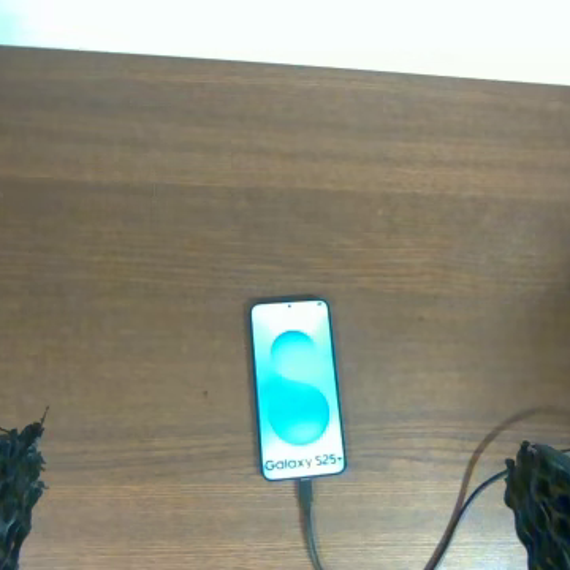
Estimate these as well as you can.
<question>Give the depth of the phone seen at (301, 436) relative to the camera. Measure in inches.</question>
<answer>18.1in.</answer>
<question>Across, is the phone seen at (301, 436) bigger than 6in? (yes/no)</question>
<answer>No.</answer>
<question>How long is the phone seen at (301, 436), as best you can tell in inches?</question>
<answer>6.3in.</answer>
